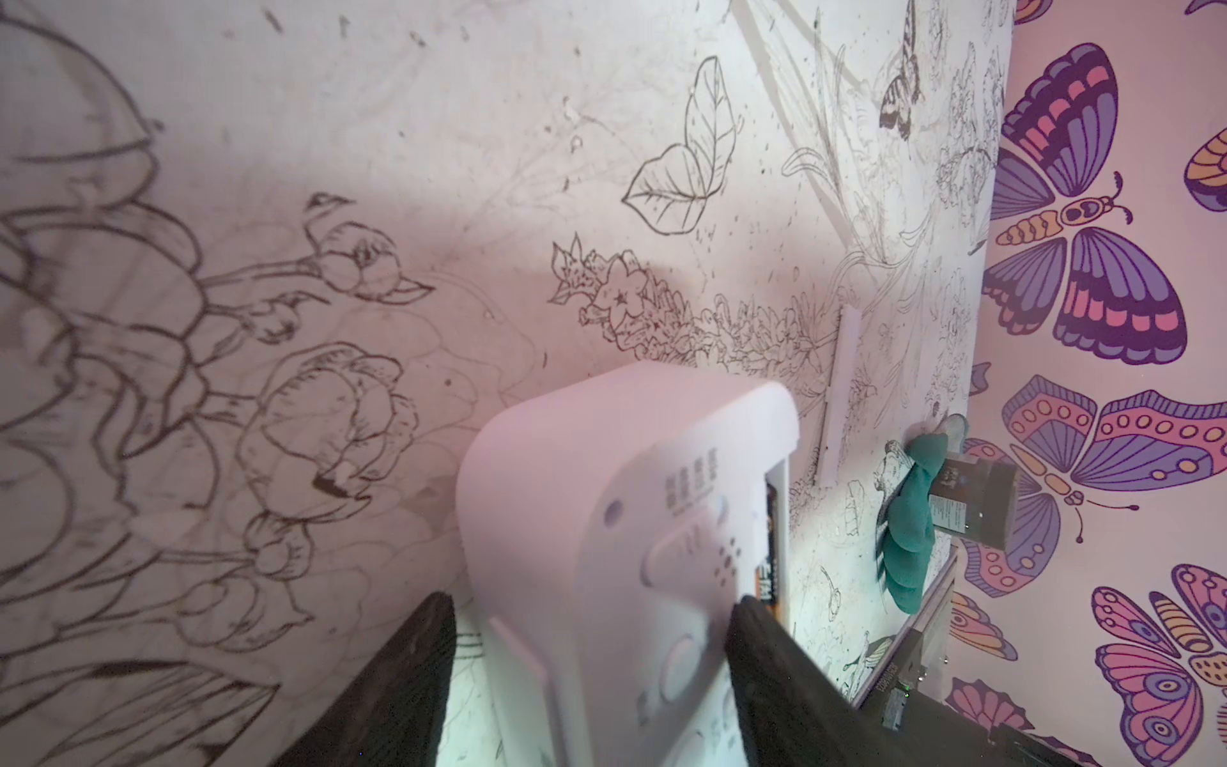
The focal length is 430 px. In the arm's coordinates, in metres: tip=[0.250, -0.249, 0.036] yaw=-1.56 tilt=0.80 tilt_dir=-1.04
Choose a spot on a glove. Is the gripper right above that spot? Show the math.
Glove: pixel (907, 525)
Going straight down, the gripper lands at: (592, 620)
Error right in the image ~ 0.330 m
Error up in the image ~ -0.081 m (measured in the arm's xy plane; from this camera angle, the point appears above the landing spot)
Image right, in the arm's axes = (cos(yaw), sin(yaw)) = (cos(-1.56), sin(-1.56)) = (0.011, -1.000)
Image up, in the arm's axes = (-sin(yaw), cos(yaw)) = (1.000, 0.011)
Move = error right * image right + error up * image up = 0.330 * (0.011, -1.000) + (-0.081) * (1.000, 0.011) = (-0.077, -0.331) m
Goal = tip + move = (0.250, -0.249) + (-0.077, -0.331) = (0.173, -0.580) m
Length of the move = sqrt((-0.077)**2 + (-0.331)**2) = 0.340 m
Lined up (within 0.02 m)? 0.340 >= 0.02, so no
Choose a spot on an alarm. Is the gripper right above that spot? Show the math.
Alarm: pixel (598, 479)
Going straight down, the gripper lands at: (592, 620)
Error right in the image ~ -0.015 m
Error up in the image ~ 0.038 m
Image right, in the arm's axes = (cos(yaw), sin(yaw)) = (cos(-1.56), sin(-1.56)) = (0.011, -1.000)
Image up, in the arm's axes = (-sin(yaw), cos(yaw)) = (1.000, 0.011)
Move = error right * image right + error up * image up = -0.015 * (0.011, -1.000) + 0.038 * (1.000, 0.011) = (0.038, 0.015) m
Goal = tip + move = (0.250, -0.249) + (0.038, 0.015) = (0.288, -0.234) m
Length of the move = sqrt(0.038**2 + 0.015**2) = 0.041 m
Lined up (within 0.02 m)? 0.041 >= 0.02, so no
